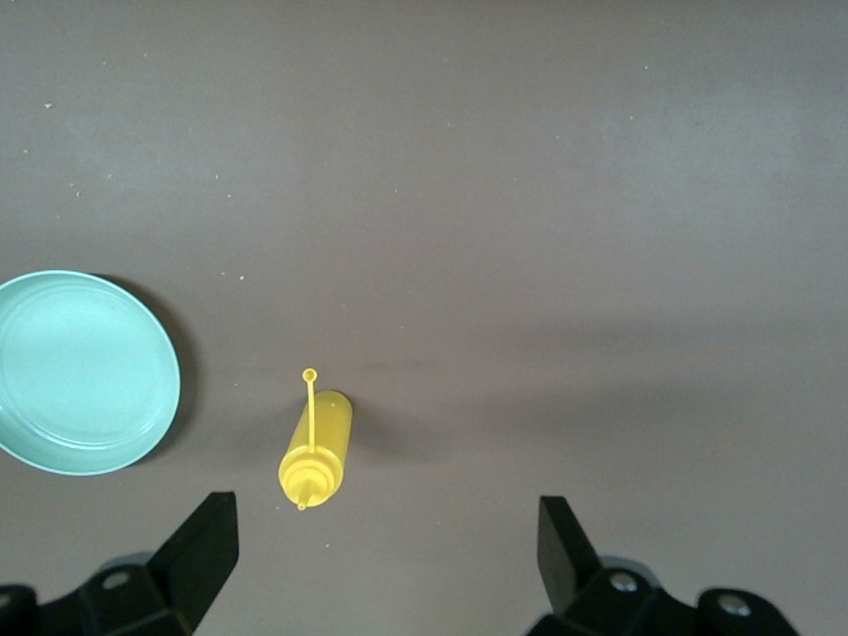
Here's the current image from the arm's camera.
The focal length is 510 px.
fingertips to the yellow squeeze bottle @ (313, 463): 22.5 cm
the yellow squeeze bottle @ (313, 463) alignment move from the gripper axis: 7.0 cm left, then 6.8 cm down
